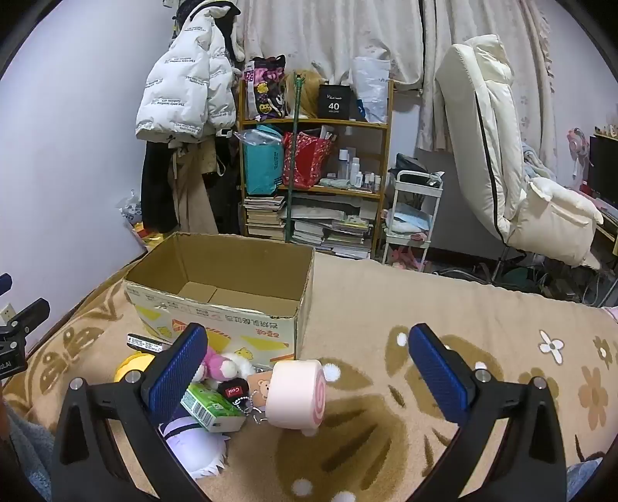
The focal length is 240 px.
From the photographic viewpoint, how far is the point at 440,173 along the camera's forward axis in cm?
79.4

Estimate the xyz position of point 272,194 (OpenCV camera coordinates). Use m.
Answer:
(-0.169, -0.303, 1.133)

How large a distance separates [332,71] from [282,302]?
3.732ft

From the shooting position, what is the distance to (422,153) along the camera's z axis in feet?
3.608

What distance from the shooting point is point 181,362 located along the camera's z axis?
0.248 feet

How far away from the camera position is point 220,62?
0.748m

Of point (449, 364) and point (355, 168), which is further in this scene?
point (355, 168)

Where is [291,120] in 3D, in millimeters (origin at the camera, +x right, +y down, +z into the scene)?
(-74, -608, 944)

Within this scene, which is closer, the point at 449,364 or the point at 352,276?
the point at 449,364

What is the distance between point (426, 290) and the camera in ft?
1.458

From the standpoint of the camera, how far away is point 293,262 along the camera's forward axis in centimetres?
36.0

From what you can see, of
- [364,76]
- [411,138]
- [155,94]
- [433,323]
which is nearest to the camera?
[433,323]

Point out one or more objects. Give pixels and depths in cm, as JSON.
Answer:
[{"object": "pink roll-shaped cushion", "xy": [296, 394], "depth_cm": 21.5}, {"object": "green carton", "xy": [211, 406], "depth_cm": 18.9}, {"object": "small black tag", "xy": [234, 390], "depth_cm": 22.7}, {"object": "cardboard box", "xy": [216, 313], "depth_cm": 23.5}, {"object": "pale purple plush", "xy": [197, 444], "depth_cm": 16.0}, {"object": "patterned blanket", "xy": [386, 294], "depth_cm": 43.6}]

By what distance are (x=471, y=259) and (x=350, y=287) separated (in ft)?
4.241

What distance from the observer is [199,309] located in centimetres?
23.7

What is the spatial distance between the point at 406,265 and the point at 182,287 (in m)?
1.074

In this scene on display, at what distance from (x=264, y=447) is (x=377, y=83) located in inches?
46.85

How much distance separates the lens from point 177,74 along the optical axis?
61.4cm
